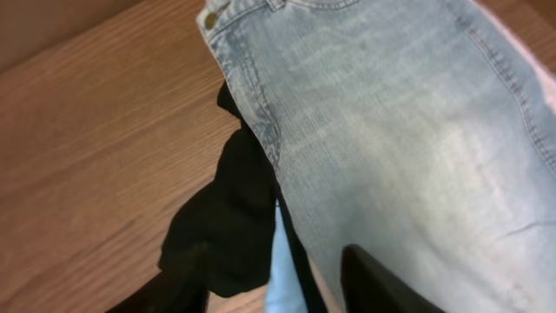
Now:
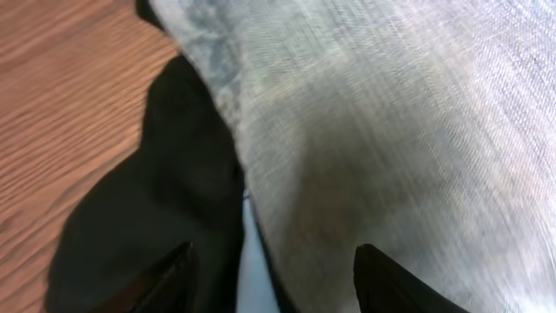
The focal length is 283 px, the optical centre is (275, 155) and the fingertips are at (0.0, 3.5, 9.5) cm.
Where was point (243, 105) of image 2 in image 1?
[280, 153]
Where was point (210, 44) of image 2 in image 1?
[265, 125]
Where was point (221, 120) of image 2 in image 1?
[267, 161]
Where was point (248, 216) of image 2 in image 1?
[278, 216]
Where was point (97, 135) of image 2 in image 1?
[190, 170]
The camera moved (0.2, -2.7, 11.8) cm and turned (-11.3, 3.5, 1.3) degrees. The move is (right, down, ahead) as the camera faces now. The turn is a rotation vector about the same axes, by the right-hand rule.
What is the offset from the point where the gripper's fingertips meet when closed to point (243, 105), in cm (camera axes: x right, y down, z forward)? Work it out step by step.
Match in image 1: (280, 153)
Lens distortion: small, but the point shifts too little to triangulate reliably
Depth by eye ~ 10.0 cm
Right of the camera = (x - centre x) * depth / focal length = (243 - 275) * 10.0 / 283 = -1.1 cm
Down from the camera = (y - centre y) * depth / focal length = (105 - 155) * 10.0 / 283 = -1.8 cm
Offset = (right, down, depth) - fingertips = (-1.1, -1.8, 10.0) - (0.0, 3.5, 9.5) = (-1.1, -5.3, 0.5) cm
Between the fingers? no
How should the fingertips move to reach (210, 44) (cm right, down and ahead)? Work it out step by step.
Match in image 1: (265, 125)
Lens distortion: small
With the camera's turn undone = (265, 125) rotated by (11.3, -3.5, -1.3) degrees = (245, 67)
Disparity in x = 245 - 210 = 35 px
Pixels from centre = 245 - 275 = -30 px
Depth = (focal length * move right - pixels from centre * move ahead) / disparity = (283 * 0.2 - (-30) * 11.8) / 35 = (56.6 - (-354)) / 35 = 410.6 / 35 = 11.7 cm
Right of the camera = (x - centre x) * depth / focal length = (210 - 275) * 11.7 / 283 = -2.7 cm
Down from the camera = (y - centre y) * depth / focal length = (44 - 155) * 11.7 / 283 = -4.6 cm
Offset = (right, down, depth) - fingertips = (-2.7, -4.6, 11.7) - (0.0, 3.5, 9.5) = (-2.7, -8.1, 2.2) cm
Between the fingers? no
